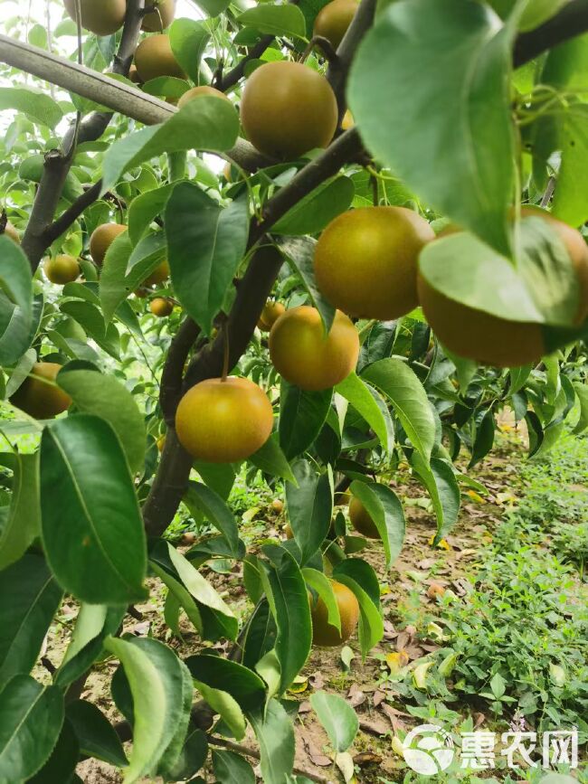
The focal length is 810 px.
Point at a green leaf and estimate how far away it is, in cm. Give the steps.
Location: (91, 512)
Edges: (71, 416), (109, 602)
Size in the image = √((109 - 71)² + (602 - 416)²) = 190 px
True size ≈ 11.5 cm
Depth = focal length · true size / size in the image = 810 · 11.5 / 190 = 49.0 cm
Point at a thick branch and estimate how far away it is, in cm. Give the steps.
Location: (208, 368)
Edges: (148, 533), (270, 246)
Size in the image = √((270 - 148)² + (533 - 246)²) = 312 px
True size ≈ 27.7 cm
Depth = focal length · true size / size in the image = 810 · 27.7 / 312 = 71.9 cm
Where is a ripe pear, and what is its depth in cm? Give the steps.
Location: (372, 261)
Edges: (339, 308), (406, 209)
Size in the image = √((406 - 339)² + (308 - 209)²) = 120 px
True size ≈ 7.8 cm
Depth = focal length · true size / size in the image = 810 · 7.8 / 120 = 52.6 cm
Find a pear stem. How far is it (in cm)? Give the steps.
Location: (225, 351)
Edges: (223, 381), (225, 321)
Size in the image = √((225 - 223)² + (381 - 321)²) = 60 px
True size ≈ 5.0 cm
Depth = focal length · true size / size in the image = 810 · 5.0 / 60 = 67.5 cm
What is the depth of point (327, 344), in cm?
63.5
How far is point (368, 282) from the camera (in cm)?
52.0
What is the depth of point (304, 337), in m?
0.640
